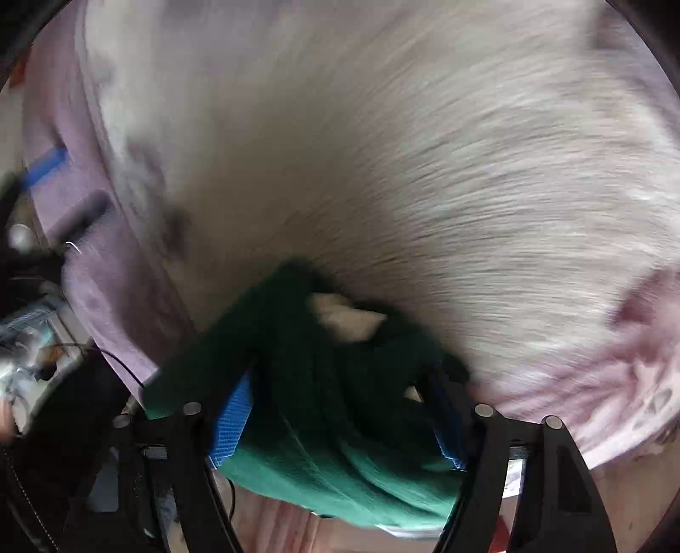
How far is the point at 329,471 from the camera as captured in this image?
0.077m
